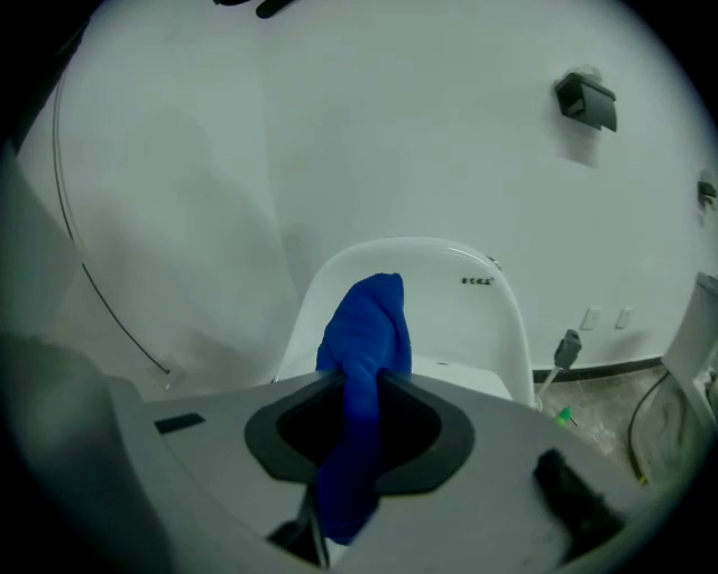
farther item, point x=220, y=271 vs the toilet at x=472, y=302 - Point x=220, y=271.
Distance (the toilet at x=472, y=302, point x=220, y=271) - 69 cm.
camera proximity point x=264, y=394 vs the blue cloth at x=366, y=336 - Point x=264, y=394.
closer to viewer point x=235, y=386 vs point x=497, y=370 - Point x=497, y=370.
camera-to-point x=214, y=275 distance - 45 cm.
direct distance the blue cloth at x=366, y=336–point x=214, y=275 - 61 cm.
